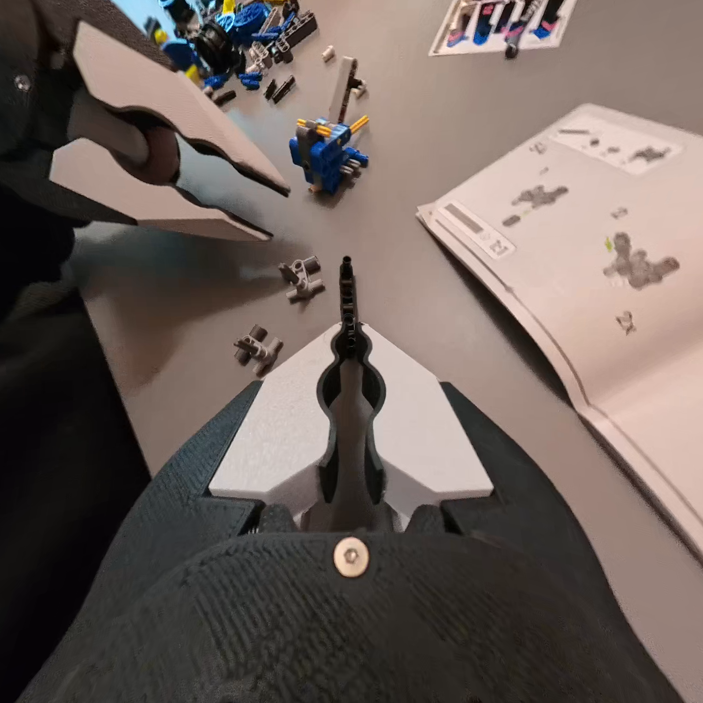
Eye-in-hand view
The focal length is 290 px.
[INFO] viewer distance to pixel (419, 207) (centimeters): 17
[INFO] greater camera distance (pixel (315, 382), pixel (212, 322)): pixel (212, 322)
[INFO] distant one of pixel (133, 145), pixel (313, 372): pixel (133, 145)
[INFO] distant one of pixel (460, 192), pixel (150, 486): pixel (460, 192)
